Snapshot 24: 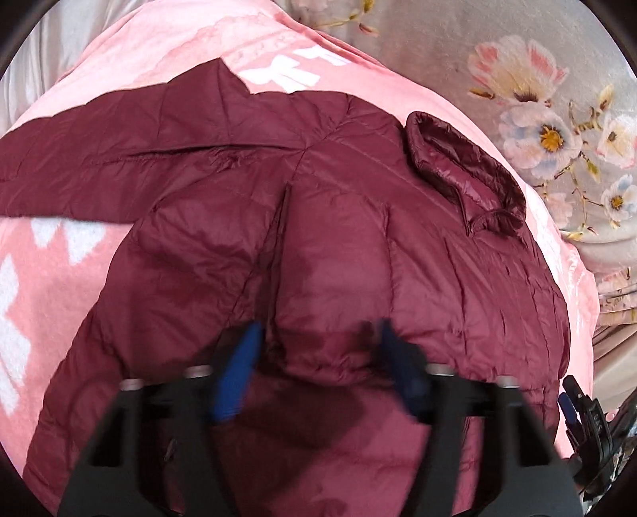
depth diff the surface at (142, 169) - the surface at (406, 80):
-0.246 m
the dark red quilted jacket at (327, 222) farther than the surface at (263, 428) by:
0.046 m
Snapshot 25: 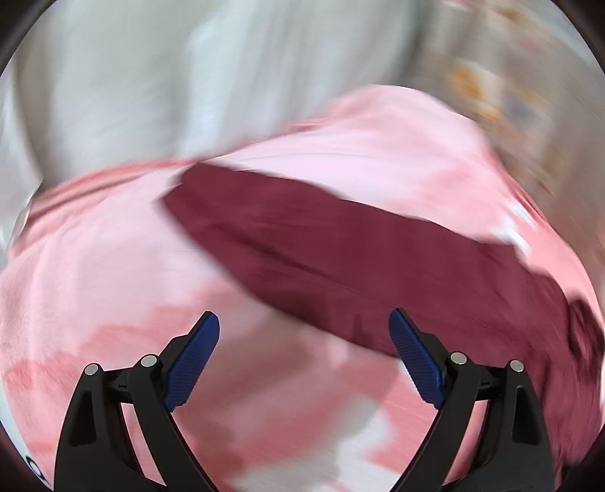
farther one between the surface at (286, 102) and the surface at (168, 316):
The surface at (286, 102)
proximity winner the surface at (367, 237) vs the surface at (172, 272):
The surface at (172, 272)
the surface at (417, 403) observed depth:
0.130 m
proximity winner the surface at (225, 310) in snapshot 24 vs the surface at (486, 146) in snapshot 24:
The surface at (225, 310) in snapshot 24
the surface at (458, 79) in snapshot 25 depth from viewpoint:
0.355 m
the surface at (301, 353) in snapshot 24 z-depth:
0.102 m
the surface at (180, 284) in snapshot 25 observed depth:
0.162 m
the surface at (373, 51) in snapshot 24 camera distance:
0.362 m
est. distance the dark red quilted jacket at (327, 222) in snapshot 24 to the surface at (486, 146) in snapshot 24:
0.461 m
